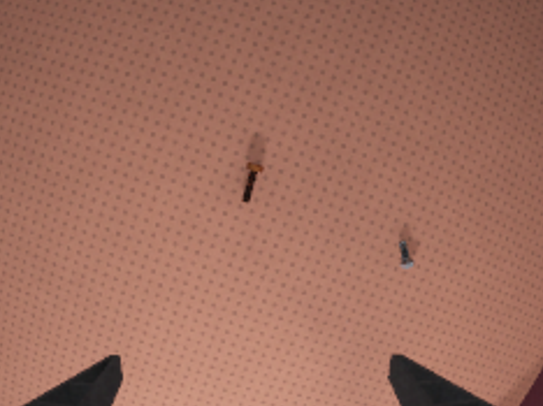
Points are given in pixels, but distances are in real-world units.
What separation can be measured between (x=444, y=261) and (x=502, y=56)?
0.222 metres

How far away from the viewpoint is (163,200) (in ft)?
1.252

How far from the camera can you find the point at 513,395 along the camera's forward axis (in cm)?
44.3

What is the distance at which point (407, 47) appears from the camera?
1.234ft

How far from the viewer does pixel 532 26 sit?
38.0 centimetres

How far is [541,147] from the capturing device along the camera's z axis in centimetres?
39.9

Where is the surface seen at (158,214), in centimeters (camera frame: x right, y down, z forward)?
(-10.3, 1.0, 38.3)

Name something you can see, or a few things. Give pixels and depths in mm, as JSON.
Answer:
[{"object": "bolt", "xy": [251, 179], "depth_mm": 373}]

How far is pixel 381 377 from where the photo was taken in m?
0.423

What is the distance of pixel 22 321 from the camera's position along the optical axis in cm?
38.8

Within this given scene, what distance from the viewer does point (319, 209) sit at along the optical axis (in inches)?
15.45

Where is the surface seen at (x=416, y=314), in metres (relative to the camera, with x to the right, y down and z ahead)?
(0.151, 0.113, 0.415)
